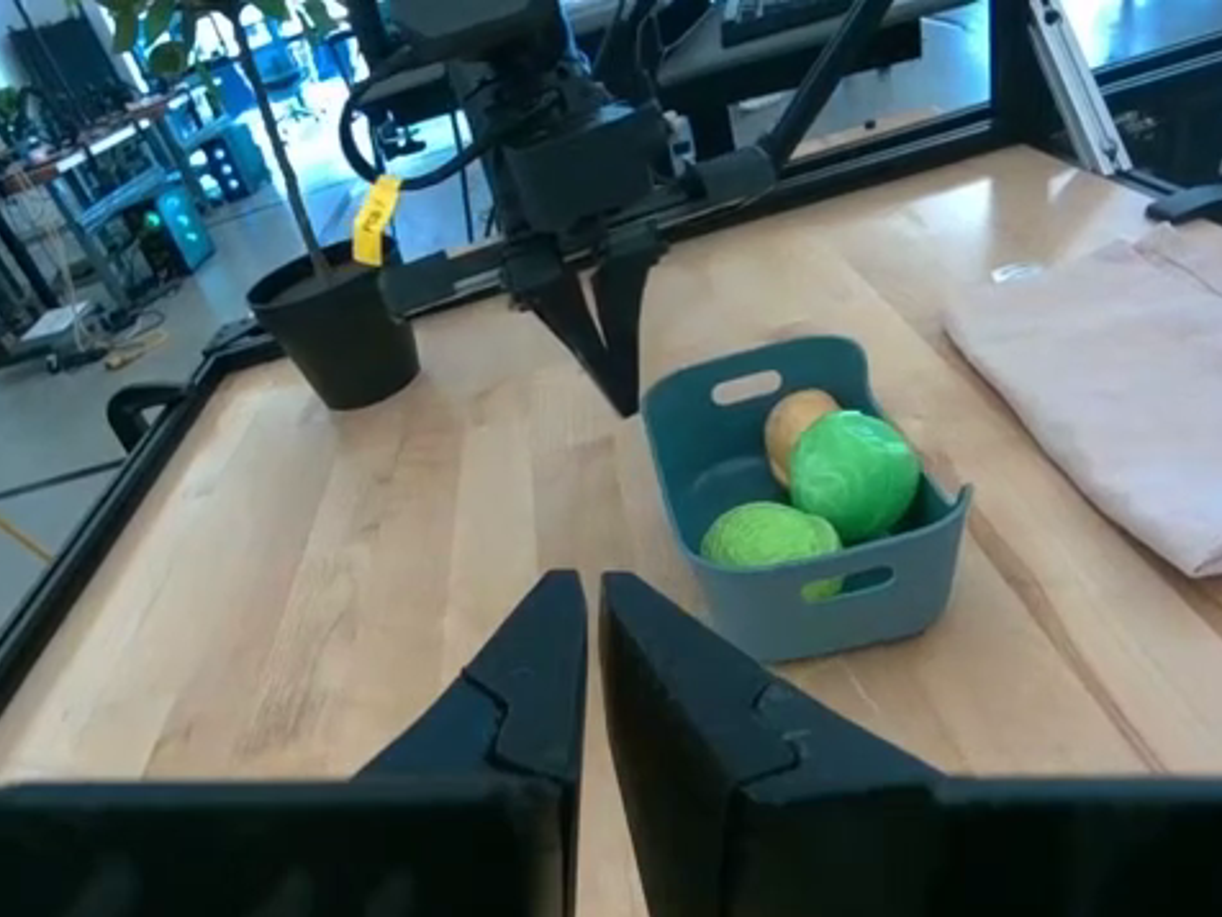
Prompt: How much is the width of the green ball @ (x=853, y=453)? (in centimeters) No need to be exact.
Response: 5 cm

